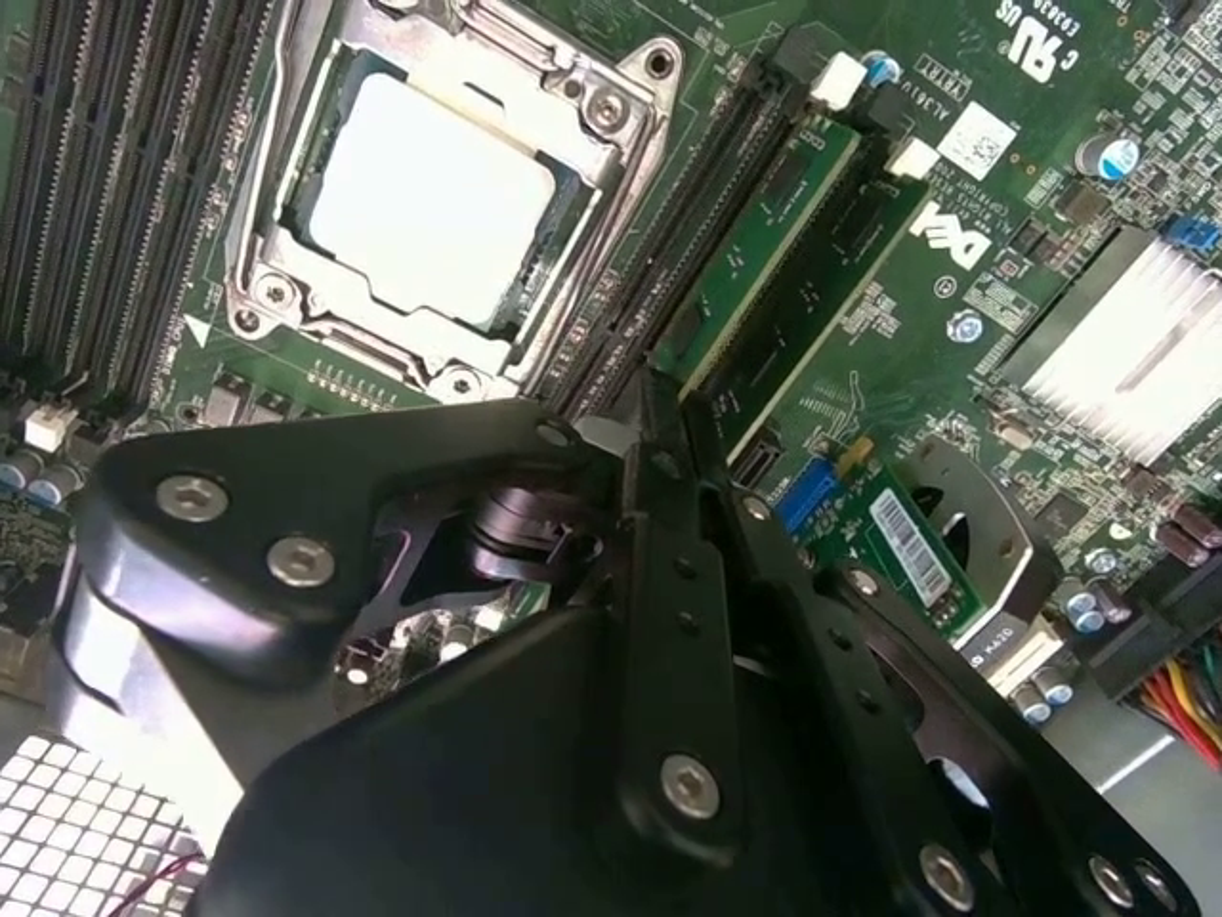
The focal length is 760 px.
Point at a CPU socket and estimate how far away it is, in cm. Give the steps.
Pixel: (455, 163)
Edge pixels: (259, 149), (618, 234)
Size in the image = √((618 − 259)² + (234 − 149)²) = 369 px
Physical size ≈ 7.7 cm
Depth = focal length × physical size ÷ size in the image = 760 × 7.7 ÷ 369 = 15.9 cm
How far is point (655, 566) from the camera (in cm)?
9.3
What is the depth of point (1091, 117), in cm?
15.8
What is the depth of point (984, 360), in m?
0.184
